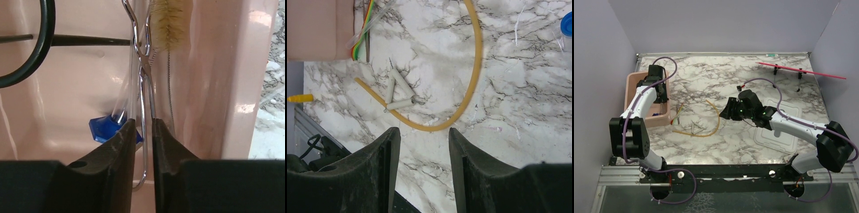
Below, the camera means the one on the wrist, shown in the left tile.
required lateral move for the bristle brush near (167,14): Right.
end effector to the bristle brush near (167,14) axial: 8.8 centimeters.
